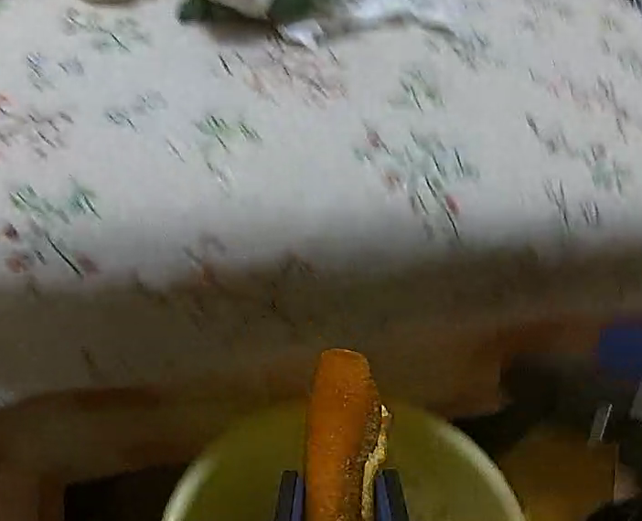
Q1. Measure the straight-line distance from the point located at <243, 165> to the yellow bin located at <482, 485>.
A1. Around 245 mm

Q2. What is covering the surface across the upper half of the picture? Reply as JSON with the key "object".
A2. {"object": "white cloth with a floral pattern"}

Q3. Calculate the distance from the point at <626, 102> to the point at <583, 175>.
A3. Around 90 mm

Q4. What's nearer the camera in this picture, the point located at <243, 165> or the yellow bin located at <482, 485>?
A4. The point located at <243, 165>

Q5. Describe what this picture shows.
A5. A gripper holds a long orange-brown object above a yellowish-green round container, beside a surface covered with a white floral cloth.

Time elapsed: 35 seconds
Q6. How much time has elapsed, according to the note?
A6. 35 seconds

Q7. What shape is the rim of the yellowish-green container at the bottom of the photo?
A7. The rim of the container is round.

